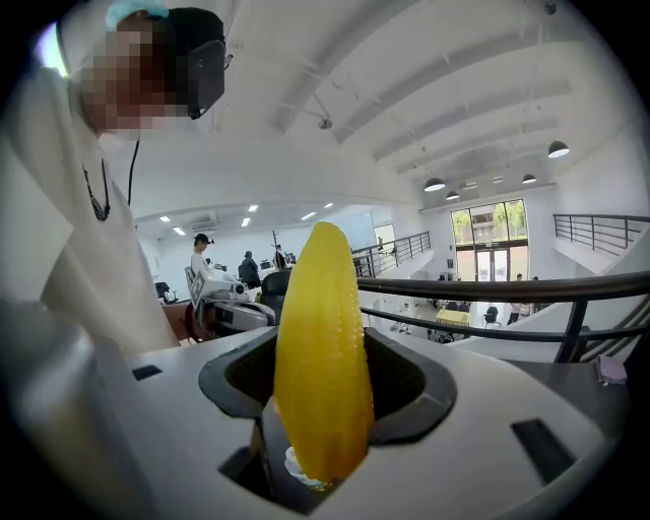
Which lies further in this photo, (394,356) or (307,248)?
(307,248)

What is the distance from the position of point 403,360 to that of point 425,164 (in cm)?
548.7

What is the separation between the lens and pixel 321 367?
7.8 centimetres

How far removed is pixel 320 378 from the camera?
0.07 meters

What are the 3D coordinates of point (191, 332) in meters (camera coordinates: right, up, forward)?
(-0.274, -0.154, 0.237)

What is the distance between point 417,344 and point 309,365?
0.209 ft

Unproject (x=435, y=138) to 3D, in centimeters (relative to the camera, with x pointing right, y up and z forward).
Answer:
(274.6, 297.9, 275.7)

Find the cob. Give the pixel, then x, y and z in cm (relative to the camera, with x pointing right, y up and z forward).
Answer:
(323,355), at (-0.1, -5.7, 8.1)

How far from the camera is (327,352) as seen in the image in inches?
3.23

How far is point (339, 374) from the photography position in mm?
76

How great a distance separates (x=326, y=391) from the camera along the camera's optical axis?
7.0 cm

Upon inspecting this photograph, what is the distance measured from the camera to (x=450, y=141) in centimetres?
271.3

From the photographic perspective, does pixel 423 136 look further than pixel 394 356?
Yes

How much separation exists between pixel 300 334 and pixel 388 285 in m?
0.80

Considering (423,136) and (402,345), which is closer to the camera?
(402,345)

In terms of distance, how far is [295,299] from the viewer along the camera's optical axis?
10.0 centimetres

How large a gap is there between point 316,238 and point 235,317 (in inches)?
7.23

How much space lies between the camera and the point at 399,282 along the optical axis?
2.467 feet
